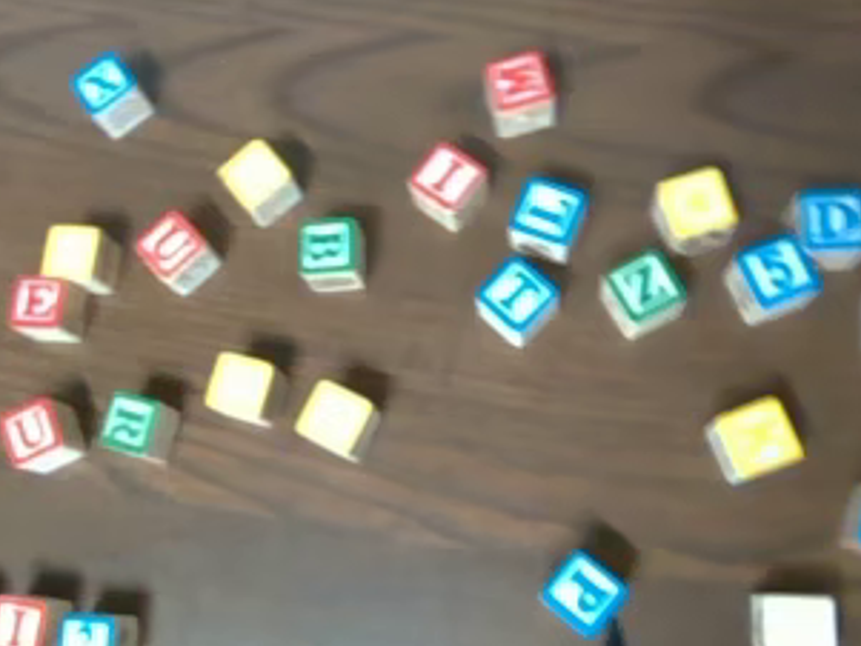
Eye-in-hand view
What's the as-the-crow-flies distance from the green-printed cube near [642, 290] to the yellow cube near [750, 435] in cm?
8.6
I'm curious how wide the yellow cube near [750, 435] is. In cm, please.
3.5
